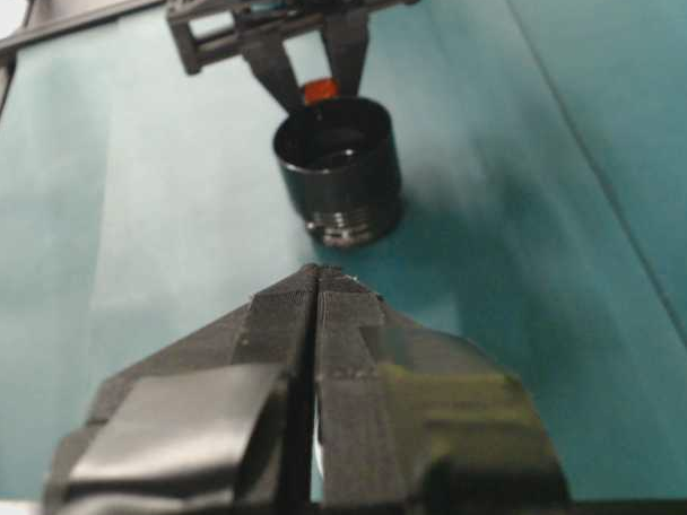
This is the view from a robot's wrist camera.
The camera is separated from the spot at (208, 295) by 45.4 cm.
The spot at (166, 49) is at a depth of 66.7 cm.
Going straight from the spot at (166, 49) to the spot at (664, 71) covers 43.2 cm.
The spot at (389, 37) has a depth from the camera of 59.2 cm.
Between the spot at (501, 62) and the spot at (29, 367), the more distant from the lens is the spot at (501, 62).
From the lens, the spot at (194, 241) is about 49.0 cm away.
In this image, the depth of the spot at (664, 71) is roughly 48.8 cm.
